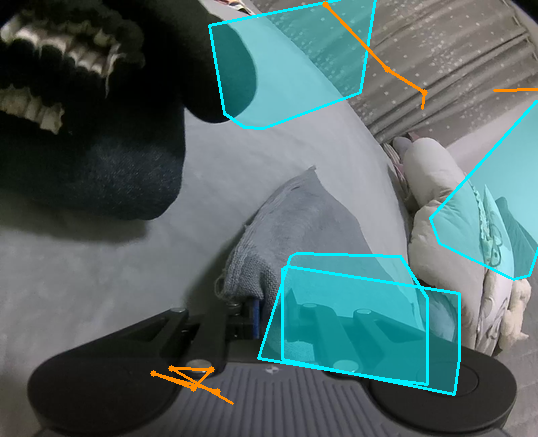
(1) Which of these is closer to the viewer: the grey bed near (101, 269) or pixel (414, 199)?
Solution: grey bed near (101, 269)
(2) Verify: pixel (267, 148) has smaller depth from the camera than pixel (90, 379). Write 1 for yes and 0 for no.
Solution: 0
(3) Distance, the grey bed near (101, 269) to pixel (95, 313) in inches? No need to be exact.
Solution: 1
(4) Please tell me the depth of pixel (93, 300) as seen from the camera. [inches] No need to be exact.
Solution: 4
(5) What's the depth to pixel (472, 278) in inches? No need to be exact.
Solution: 20
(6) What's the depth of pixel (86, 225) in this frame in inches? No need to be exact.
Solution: 5
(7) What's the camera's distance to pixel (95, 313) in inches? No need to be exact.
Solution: 4
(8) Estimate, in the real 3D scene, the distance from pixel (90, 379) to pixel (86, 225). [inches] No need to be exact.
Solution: 4
